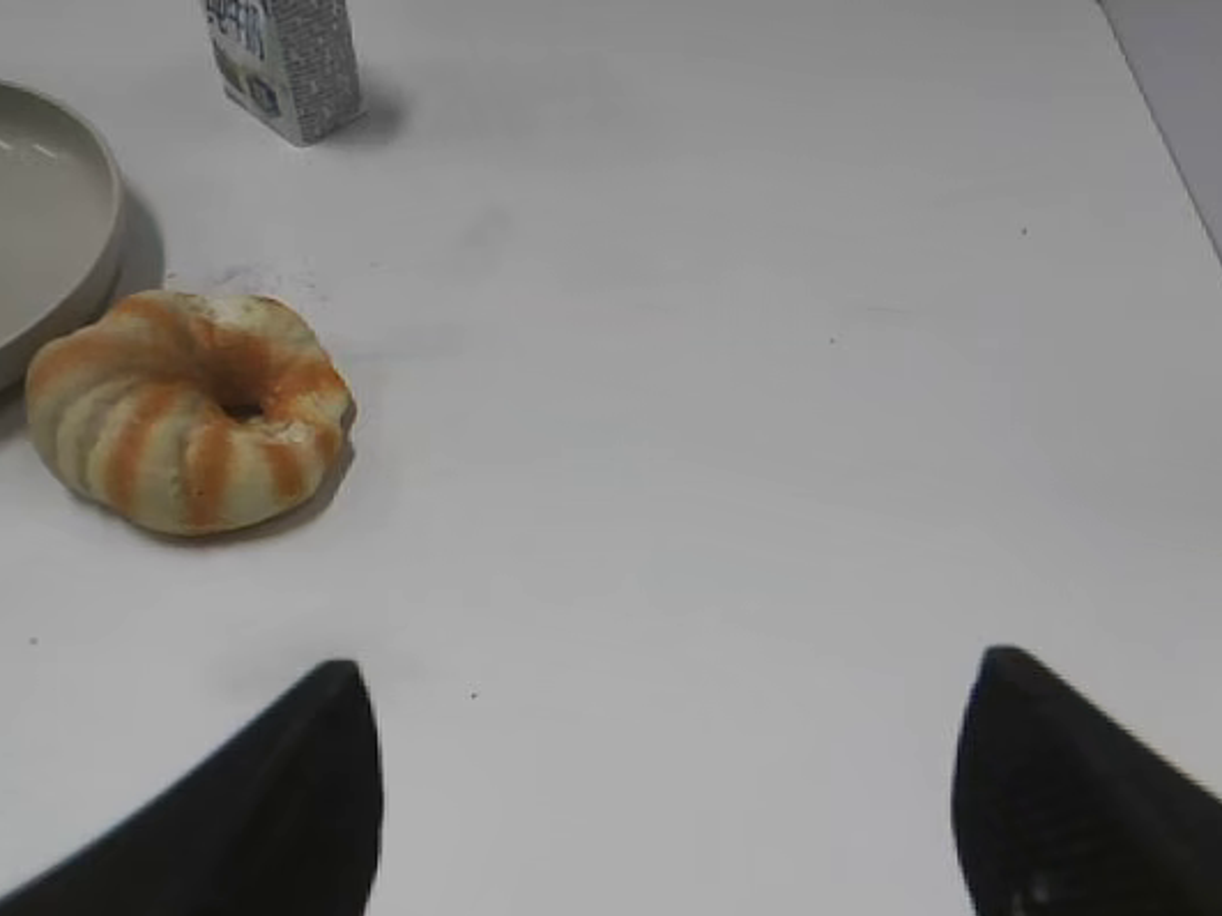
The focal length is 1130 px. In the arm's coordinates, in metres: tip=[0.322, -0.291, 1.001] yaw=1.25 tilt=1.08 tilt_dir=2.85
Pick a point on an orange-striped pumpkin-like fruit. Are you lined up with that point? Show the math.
Orange-striped pumpkin-like fruit: at (187, 410)
Where the gripper would land if it went straight down: below the image
Offset right in the image ≈ -0.177 m
Offset up in the image ≈ 0.222 m
Image right, in the arm's axes = (cos(yaw), sin(yaw)) = (cos(1.25), sin(1.25)) = (0.315, 0.949)
Image up, in the arm's axes = (-sin(yaw), cos(yaw)) = (-0.949, 0.315)
Move = offset right · image right + offset up · image up = -0.177 · (0.315, 0.949) + 0.222 · (-0.949, 0.315) = (-0.266, -0.098) m
Goal = tip + move = (0.322, -0.291) + (-0.266, -0.098) = (0.056, -0.389) m
Distance to move = √((-0.266)² + (-0.098)²) = 0.283 m
Lined up (within 0.02 m)? 0.283 ≥ 0.02, so no
